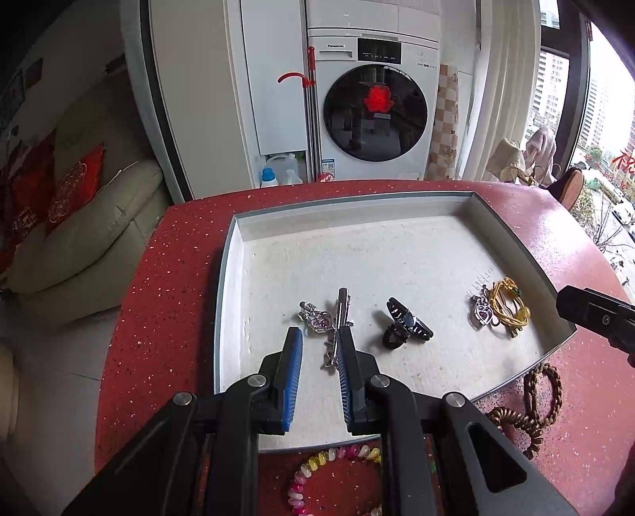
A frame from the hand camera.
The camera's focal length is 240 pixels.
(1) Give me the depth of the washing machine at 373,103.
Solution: The depth is 881 mm.
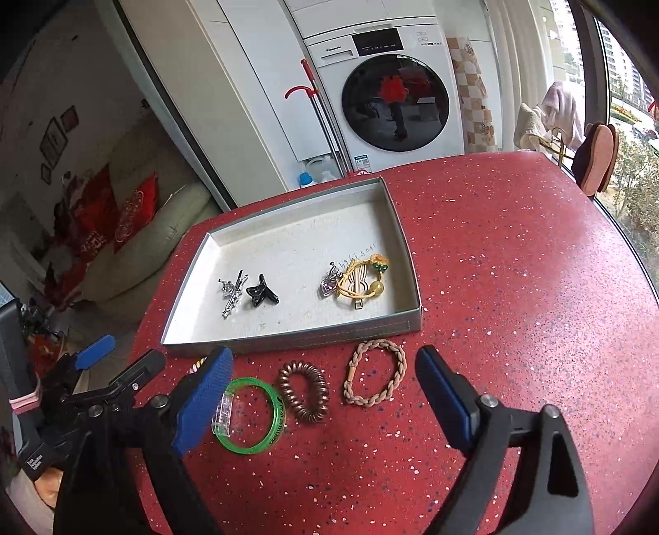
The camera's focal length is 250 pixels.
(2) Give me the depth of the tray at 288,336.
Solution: The depth is 209 mm.
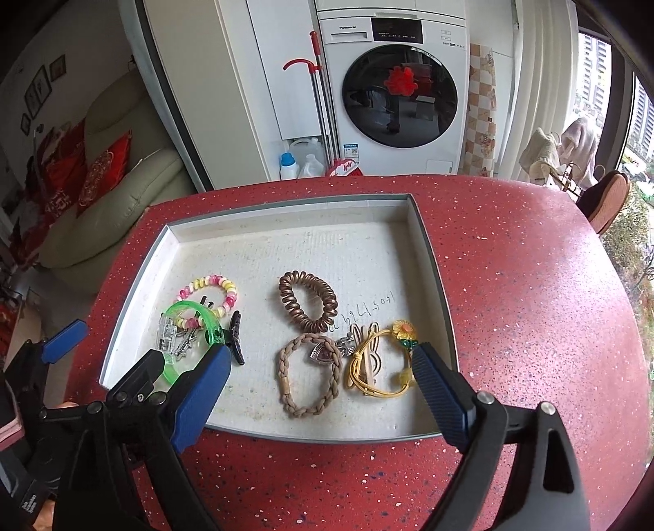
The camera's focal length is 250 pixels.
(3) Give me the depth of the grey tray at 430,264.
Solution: The depth is 178 mm.
